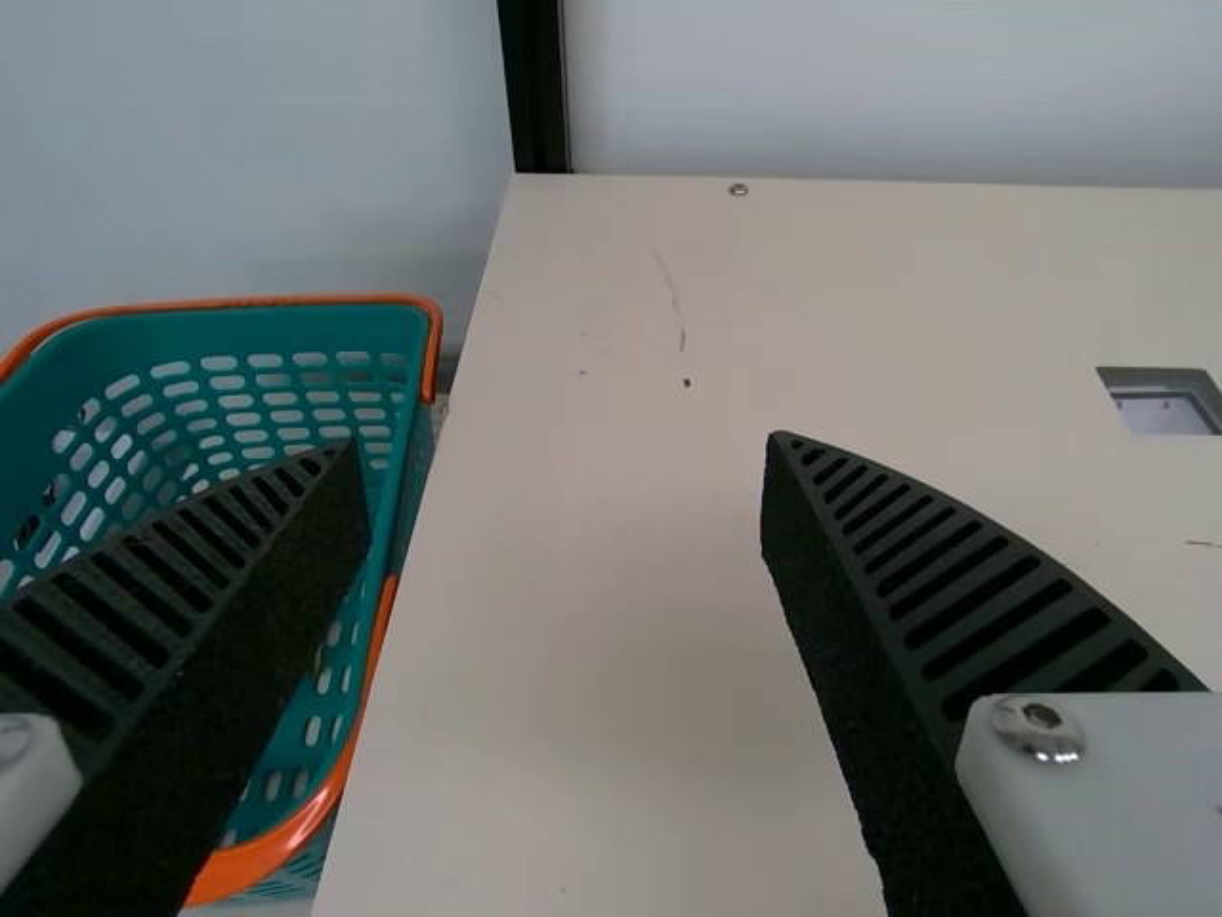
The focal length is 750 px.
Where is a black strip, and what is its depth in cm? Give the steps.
Position in the image: (541, 81)
Opposite edges: (507, 88), (564, 85)
Size in pixels = √((564 - 507)² + (88 - 85)²) = 57 px
Real size ≈ 4.0 cm
Distance from the camera = focal length × real size / size in pixels = 750 × 4.0 / 57 = 52.6 cm
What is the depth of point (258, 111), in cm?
58.4
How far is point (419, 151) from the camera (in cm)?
60.2
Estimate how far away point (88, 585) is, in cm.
8.7
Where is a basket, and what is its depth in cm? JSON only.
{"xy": [138, 405], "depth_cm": 56.1}
